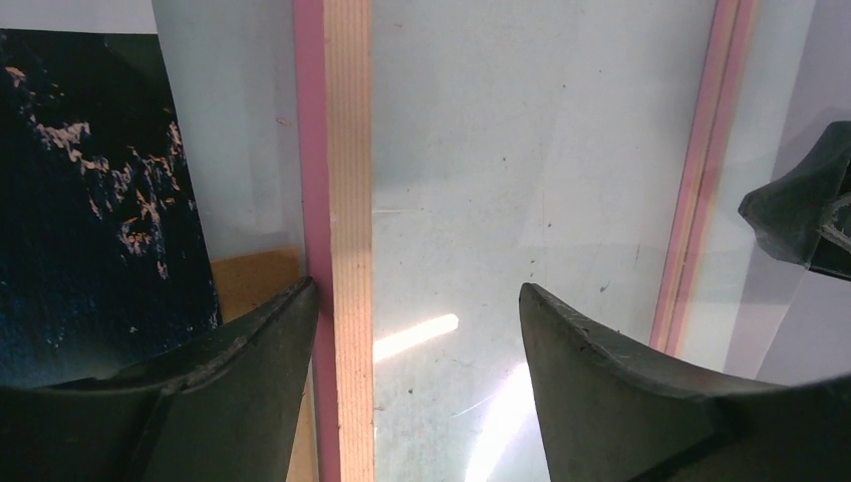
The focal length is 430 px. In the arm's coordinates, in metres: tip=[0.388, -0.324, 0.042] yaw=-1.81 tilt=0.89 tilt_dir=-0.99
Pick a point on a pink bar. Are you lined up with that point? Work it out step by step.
Pink bar: at (308, 19)
Spot straight below the gripper: (372, 270)
Error right in the image ~ -0.024 m
Error up in the image ~ 0.087 m
Image right, in the arm's axes = (cos(yaw), sin(yaw)) = (cos(-1.81), sin(-1.81)) = (-0.237, -0.972)
Image up, in the arm's axes = (-sin(yaw), cos(yaw)) = (0.972, -0.237)
Move = error right * image right + error up * image up = -0.024 * (-0.237, -0.972) + 0.087 * (0.972, -0.237) = (0.090, 0.003) m
New position = tip + move = (0.388, -0.324) + (0.090, 0.003) = (0.478, -0.321) m
Length of the move = sqrt(0.090**2 + 0.003**2) = 0.090 m
Lined up (within 0.02 m)? 0.090 >= 0.02, so no
